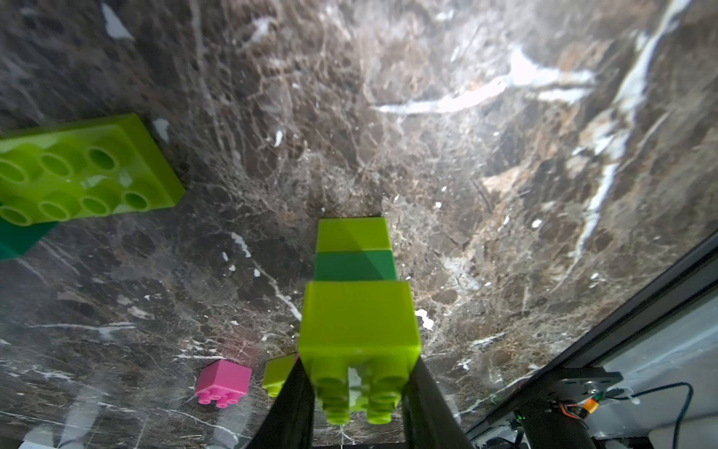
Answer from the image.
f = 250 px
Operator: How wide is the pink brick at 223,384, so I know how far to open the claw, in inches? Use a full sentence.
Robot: The width across the pink brick at 223,384 works out to 1.7 inches.
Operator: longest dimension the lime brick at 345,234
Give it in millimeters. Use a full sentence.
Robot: Along its longest axis, the lime brick at 345,234 measures 31 millimeters.
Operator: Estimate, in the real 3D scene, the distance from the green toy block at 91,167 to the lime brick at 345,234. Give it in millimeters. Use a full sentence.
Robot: Measured in 3D, the distance from the green toy block at 91,167 to the lime brick at 345,234 is 93 millimeters.
